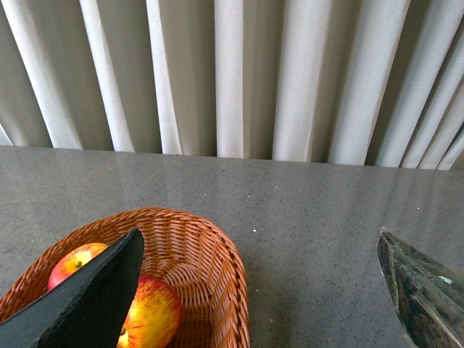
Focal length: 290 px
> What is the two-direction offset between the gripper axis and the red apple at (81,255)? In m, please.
The in-plane displacement from the gripper axis to the red apple at (81,255) amounts to 0.175 metres left and 0.164 metres down.
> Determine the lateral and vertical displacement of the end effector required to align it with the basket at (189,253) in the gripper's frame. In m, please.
Aligning the claw with the basket at (189,253) in the gripper's frame takes 0.065 metres left and 0.213 metres down.
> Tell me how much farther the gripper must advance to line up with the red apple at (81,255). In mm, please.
About 155 millimetres, forward only.
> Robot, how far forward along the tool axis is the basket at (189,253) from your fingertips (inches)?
About 8.2 inches, forward only.
